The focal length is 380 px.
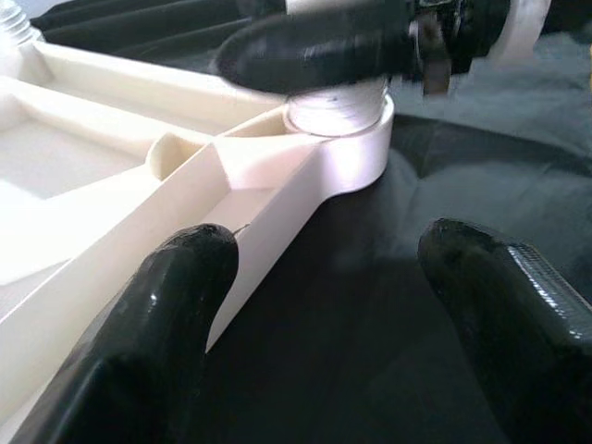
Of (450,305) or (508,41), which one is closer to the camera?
(450,305)

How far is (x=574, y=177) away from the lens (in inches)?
7.53

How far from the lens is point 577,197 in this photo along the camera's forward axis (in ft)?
0.597

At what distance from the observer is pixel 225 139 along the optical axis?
0.166 meters

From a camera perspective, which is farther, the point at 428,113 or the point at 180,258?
the point at 428,113

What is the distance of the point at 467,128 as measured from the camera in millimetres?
233

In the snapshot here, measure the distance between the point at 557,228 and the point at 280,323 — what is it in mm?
133

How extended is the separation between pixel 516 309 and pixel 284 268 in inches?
4.69

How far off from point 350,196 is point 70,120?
0.646 feet

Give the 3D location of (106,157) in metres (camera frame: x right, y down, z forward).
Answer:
(-0.121, -0.042, 0.233)

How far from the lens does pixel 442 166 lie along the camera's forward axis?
21.1 cm

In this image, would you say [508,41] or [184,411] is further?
[508,41]

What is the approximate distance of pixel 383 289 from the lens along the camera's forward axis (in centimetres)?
16.1

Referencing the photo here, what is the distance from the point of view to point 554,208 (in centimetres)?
17.9

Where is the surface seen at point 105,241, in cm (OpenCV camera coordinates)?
(-6.8, 0.6, 13.0)

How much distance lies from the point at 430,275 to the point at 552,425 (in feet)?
0.136

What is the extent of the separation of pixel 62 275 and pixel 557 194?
0.217 meters

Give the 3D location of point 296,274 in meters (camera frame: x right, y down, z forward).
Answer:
(-0.001, 0.023, 0.171)

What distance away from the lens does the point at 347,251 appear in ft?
0.584

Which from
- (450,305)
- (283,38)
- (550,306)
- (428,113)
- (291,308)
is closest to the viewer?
(550,306)

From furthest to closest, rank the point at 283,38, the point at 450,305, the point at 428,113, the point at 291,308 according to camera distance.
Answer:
the point at 428,113 > the point at 291,308 > the point at 283,38 > the point at 450,305

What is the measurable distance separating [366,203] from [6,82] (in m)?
0.273

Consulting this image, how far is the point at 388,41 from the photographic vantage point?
0.122 metres
